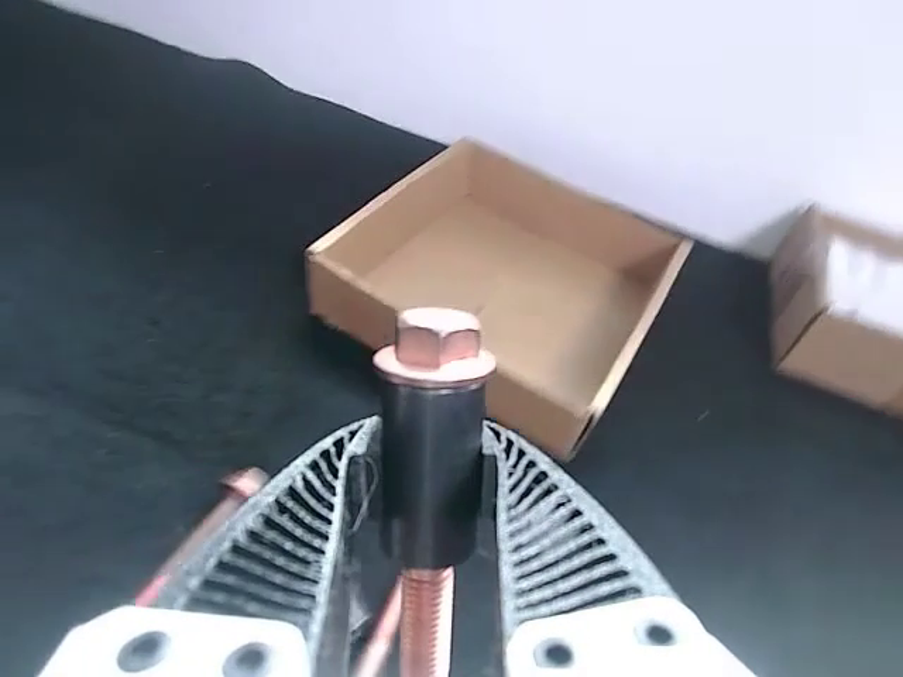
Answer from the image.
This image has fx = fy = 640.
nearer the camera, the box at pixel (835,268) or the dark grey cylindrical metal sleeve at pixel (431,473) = dark grey cylindrical metal sleeve
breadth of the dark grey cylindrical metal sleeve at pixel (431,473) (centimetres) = 2
